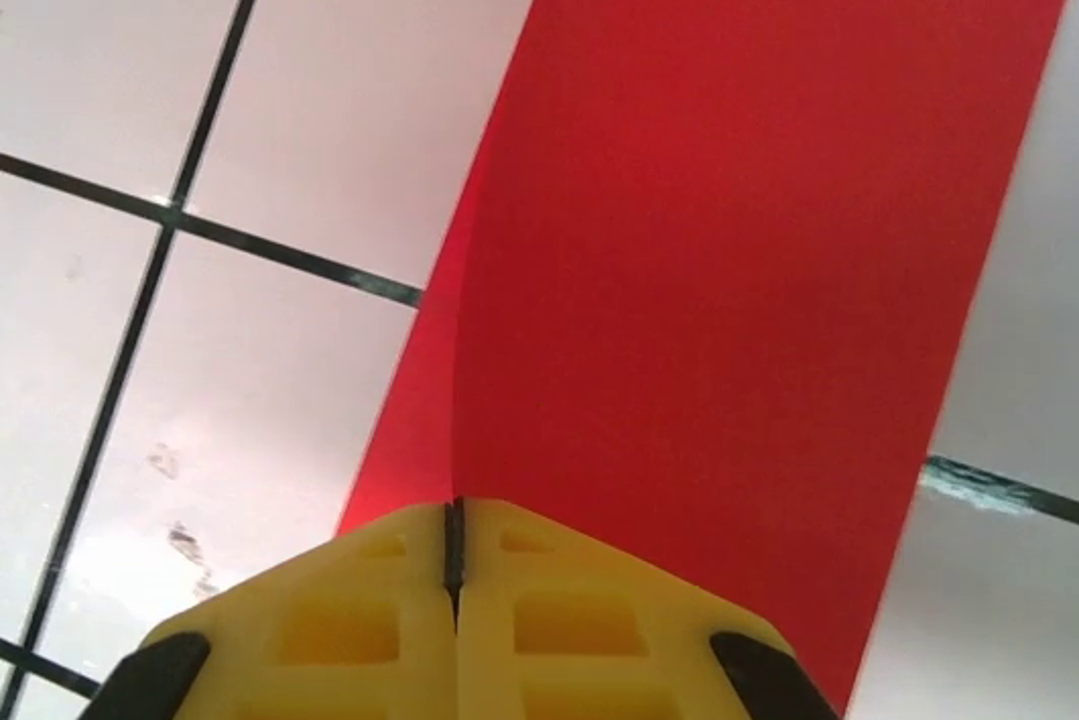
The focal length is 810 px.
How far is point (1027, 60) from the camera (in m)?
0.152
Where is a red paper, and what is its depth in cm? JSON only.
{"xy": [685, 344], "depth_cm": 15.4}
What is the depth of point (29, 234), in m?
0.182
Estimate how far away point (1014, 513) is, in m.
0.146
